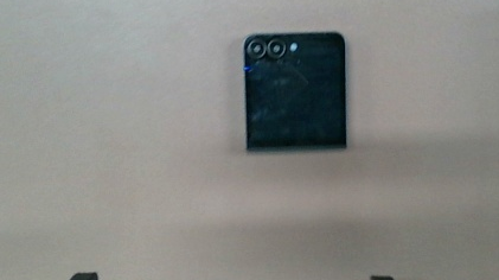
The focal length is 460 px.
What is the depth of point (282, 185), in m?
0.344
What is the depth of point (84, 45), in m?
0.328
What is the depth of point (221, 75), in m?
0.332
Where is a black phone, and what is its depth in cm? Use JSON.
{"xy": [295, 82], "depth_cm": 32.9}
